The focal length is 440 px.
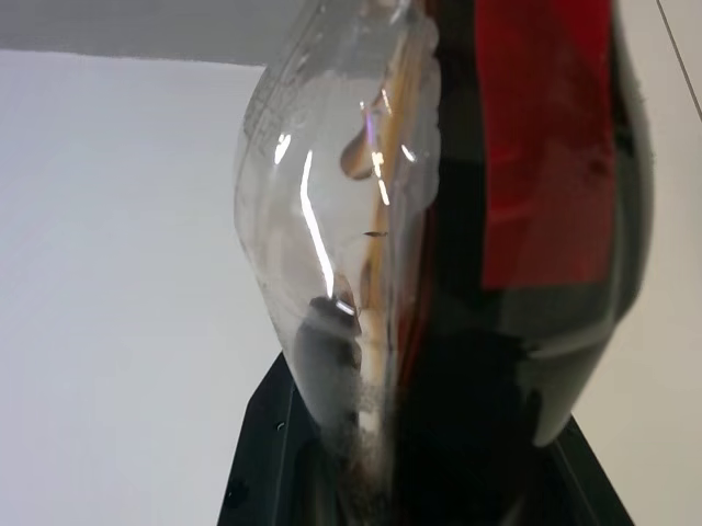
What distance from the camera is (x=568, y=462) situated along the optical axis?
0.066 meters

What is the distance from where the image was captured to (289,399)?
0.069 meters

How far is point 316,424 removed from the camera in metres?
0.066

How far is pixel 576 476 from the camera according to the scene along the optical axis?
64 millimetres

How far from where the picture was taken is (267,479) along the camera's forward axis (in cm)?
5.9

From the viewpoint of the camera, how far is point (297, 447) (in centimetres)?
6.4
